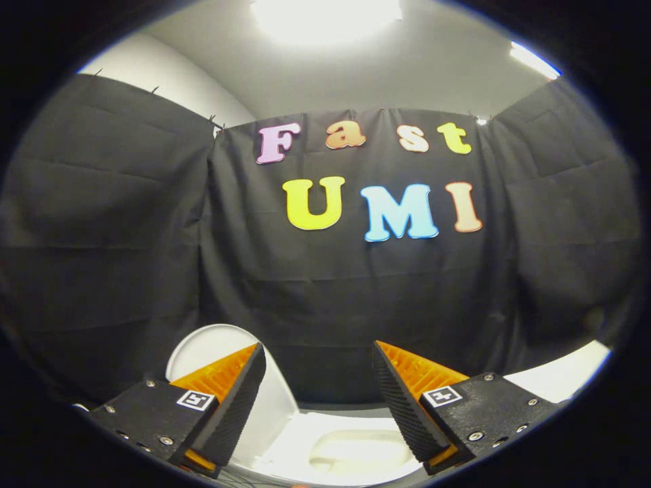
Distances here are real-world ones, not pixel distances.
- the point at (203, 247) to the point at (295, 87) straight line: 2.62 m.
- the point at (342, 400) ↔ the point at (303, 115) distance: 2.18 m.
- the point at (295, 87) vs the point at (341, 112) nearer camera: The point at (341, 112).
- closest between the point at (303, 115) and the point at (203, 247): The point at (203, 247).
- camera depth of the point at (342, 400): 0.96 m.
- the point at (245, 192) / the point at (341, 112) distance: 0.96 m.
